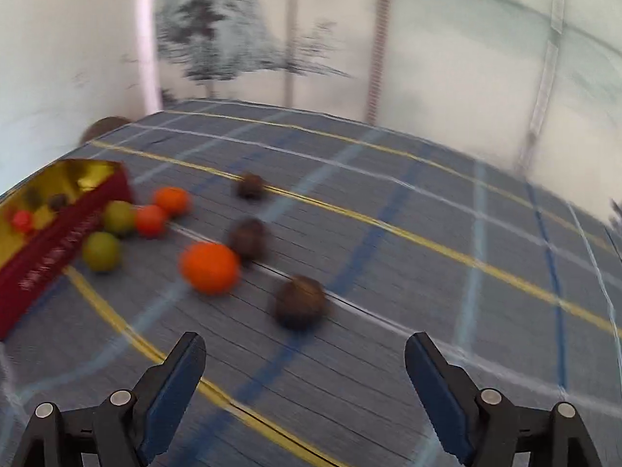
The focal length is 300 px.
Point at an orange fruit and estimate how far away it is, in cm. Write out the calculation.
Location: (209, 264)
Opposite edges: (209, 242), (209, 294)
Apparent size = 294 - 242 = 52 px
Physical size ≈ 3.8 cm
Depth = focal length × physical size / apparent size = 300 × 3.8 / 52 = 21.9 cm
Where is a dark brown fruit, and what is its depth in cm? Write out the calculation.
Location: (300, 299)
Opposite edges: (279, 324), (320, 284)
Apparent size = √((320 - 279)² + (324 - 284)²) = 57 px
Physical size ≈ 3.8 cm
Depth = focal length × physical size / apparent size = 300 × 3.8 / 57 = 20.0 cm
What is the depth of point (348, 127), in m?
0.538
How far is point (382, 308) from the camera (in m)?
0.215
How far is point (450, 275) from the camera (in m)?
0.245
